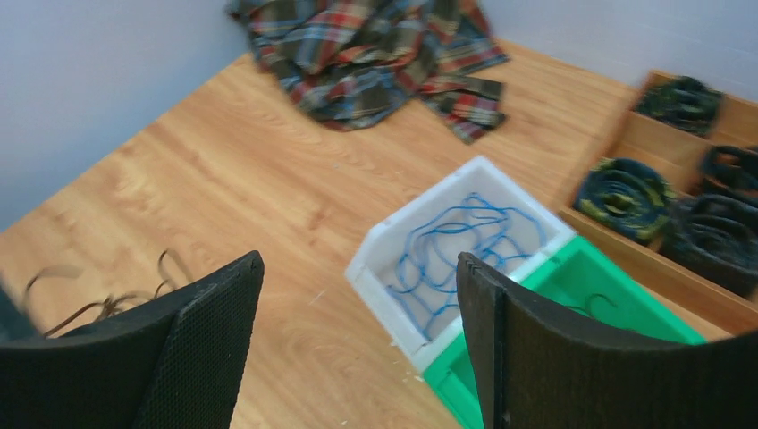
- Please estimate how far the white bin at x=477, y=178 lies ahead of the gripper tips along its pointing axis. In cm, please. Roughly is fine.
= 20
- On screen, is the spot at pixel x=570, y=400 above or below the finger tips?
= below
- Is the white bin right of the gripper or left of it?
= right
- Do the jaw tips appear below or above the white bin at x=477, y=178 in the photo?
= below
